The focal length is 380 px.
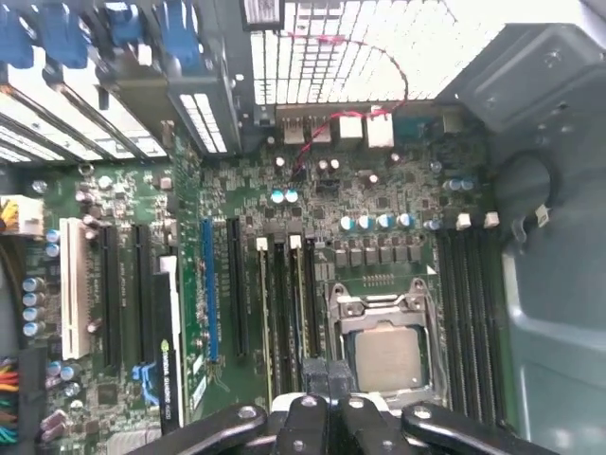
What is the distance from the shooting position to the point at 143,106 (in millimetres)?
167

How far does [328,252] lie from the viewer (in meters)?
0.258

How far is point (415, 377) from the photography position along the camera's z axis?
0.249 metres

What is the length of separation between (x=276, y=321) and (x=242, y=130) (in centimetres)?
12.7

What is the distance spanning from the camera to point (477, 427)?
0.095 m

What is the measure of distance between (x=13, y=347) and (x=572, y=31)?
1.075 feet

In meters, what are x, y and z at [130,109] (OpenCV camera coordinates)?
(-0.077, -0.056, 0.168)

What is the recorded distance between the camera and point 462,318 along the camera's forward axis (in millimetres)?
258

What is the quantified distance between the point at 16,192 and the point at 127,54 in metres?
0.160

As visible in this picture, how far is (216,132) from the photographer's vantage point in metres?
0.210

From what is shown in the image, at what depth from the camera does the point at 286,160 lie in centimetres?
25.8

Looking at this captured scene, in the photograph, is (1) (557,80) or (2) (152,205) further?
(2) (152,205)

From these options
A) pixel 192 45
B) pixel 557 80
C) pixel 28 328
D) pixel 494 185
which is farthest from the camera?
pixel 494 185

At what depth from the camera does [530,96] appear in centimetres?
18.5

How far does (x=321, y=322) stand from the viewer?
0.253 metres

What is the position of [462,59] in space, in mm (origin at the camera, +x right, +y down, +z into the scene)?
(81, -88, 188)

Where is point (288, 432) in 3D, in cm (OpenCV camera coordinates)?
(-0.3, 4.8, 9.0)

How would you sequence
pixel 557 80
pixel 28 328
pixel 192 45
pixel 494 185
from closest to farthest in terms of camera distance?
1. pixel 192 45
2. pixel 557 80
3. pixel 28 328
4. pixel 494 185

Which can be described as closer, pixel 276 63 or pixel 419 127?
pixel 276 63

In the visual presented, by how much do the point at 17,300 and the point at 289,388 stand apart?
0.597 feet

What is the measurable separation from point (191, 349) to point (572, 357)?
0.691 ft

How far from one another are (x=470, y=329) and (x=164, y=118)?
234 mm

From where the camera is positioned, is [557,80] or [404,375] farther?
[404,375]
